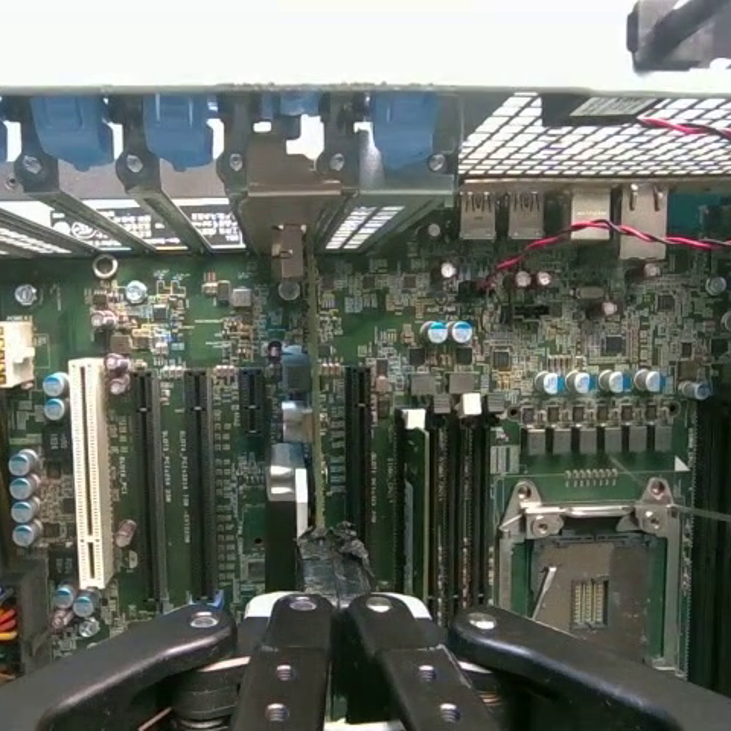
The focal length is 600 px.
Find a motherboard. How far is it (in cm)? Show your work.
Position in the image: (492, 425)
Edges: (9, 426), (696, 446)
Apparent size = √((696 - 9)² + (446 - 426)²) = 687 px
Physical size ≈ 27.8 cm
Distance = focal length × physical size / apparent size = 600 × 27.8 / 687 = 24.3 cm
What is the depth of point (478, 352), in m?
0.238
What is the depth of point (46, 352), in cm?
23.2
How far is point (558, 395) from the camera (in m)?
0.241
